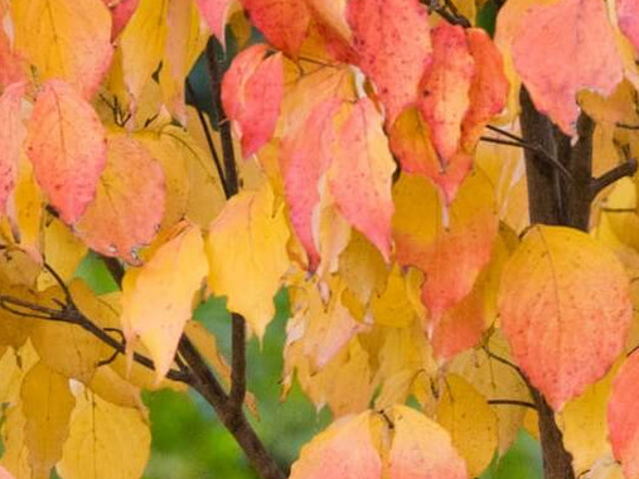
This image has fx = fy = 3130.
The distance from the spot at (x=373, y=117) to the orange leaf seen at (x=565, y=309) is 0.15 m.
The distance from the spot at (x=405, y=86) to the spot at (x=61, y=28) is 0.21 m.
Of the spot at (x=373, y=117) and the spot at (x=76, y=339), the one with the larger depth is the spot at (x=76, y=339).
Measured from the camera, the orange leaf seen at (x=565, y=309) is 1.53 m away.
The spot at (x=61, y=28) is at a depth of 1.55 m.
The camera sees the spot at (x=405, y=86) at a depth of 1.44 m.
